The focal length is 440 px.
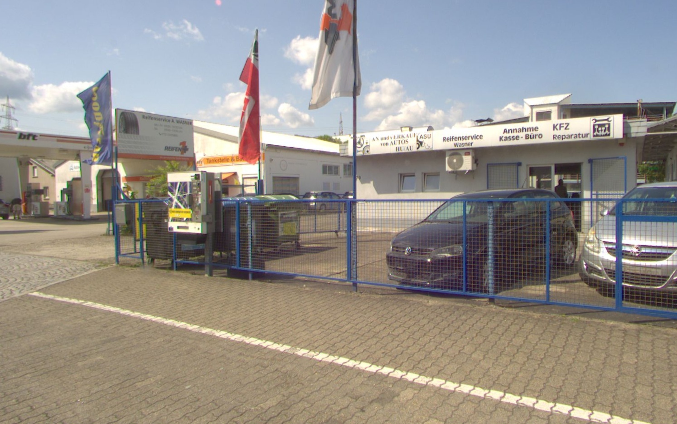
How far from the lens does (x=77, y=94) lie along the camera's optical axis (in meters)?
17.8

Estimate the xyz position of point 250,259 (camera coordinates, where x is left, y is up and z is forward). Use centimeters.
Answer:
(144, -76, 755)

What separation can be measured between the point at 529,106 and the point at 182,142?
7324 centimetres

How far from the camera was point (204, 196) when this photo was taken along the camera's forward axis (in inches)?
305

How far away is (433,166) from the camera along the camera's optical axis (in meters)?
15.5

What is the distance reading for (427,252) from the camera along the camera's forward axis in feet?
19.1

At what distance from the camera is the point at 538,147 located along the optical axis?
528 inches

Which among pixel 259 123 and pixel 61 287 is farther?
pixel 259 123

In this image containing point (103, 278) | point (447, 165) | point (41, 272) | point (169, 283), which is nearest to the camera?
point (169, 283)

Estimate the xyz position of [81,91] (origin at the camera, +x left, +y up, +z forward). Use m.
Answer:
(9.82, 4.46, 17.76)

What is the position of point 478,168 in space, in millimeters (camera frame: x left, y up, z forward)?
(-4698, 1389, 14552)

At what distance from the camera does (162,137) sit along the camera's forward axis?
34.9 feet

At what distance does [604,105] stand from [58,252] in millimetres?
75282

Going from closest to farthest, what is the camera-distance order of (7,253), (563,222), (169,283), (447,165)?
(563,222) < (169,283) < (7,253) < (447,165)

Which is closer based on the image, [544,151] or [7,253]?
[7,253]

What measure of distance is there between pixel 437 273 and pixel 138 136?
24.6 feet

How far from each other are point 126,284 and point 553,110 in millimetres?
75472

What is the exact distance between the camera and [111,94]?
1780cm

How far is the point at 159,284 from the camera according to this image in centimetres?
730

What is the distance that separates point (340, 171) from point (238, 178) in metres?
9.15

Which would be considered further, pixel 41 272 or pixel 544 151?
pixel 544 151

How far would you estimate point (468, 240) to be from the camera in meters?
5.26

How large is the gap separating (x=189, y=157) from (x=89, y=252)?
144 inches
